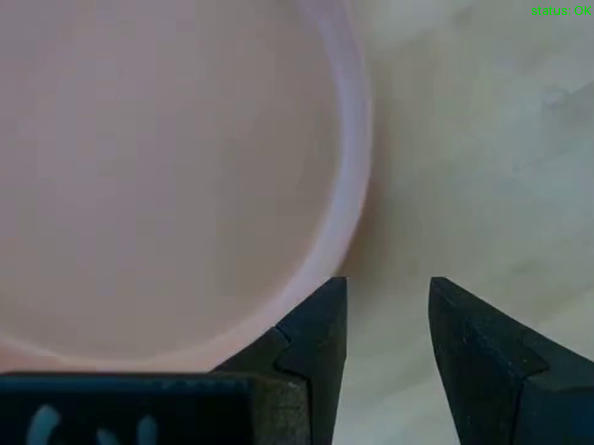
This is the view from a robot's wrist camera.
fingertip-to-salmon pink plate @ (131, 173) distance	10.5 centimetres.
